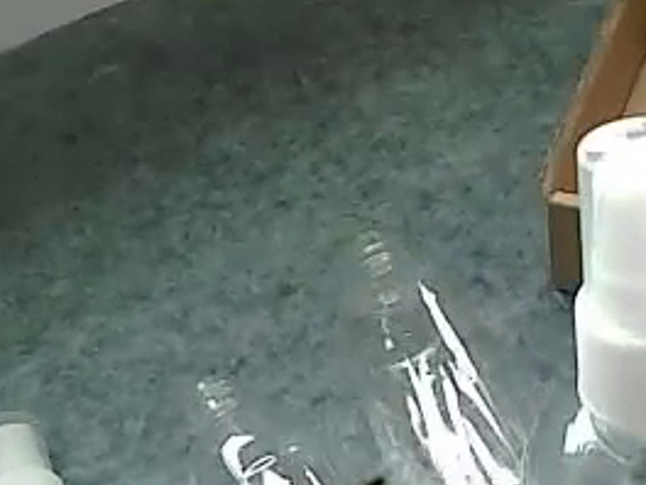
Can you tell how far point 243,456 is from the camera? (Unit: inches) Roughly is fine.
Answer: About 13 inches.
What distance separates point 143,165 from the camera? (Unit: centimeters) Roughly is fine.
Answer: Around 42 centimeters.
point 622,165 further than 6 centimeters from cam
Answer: yes
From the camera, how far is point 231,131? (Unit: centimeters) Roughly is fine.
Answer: Point 231,131 sits about 43 centimeters away.
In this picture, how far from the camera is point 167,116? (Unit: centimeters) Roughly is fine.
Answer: It's about 44 centimeters away.
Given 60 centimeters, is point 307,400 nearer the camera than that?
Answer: yes
